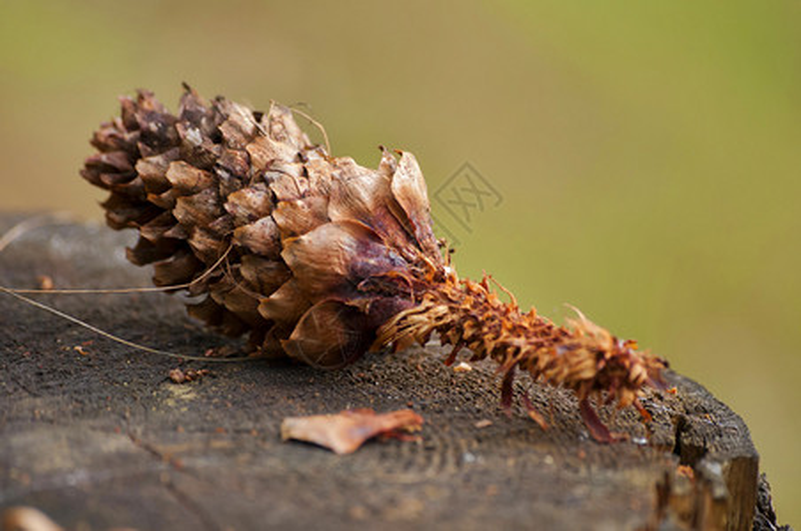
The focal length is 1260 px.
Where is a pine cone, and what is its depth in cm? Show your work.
Position in the image: (321, 252)
Edge pixels: (93, 140), (640, 406)
Size in pixels = √((640 - 93)² + (406 - 140)²) = 608 px
Real size ≈ 10.4 cm
Depth = focal length · real size / size in pixels = 1260 · 10.4 / 608 = 21.6 cm
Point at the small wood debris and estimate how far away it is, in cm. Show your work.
Position in the image: (351, 427)
Edge pixels: (282, 432), (422, 423)
Size in pixels = √((422 - 282)² + (432 - 423)²) = 140 px
Real size ≈ 2.1 cm
Depth = focal length · real size / size in pixels = 1260 · 2.1 / 140 = 18.9 cm
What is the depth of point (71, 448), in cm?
18.1
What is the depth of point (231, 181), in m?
0.22
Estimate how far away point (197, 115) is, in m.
0.23
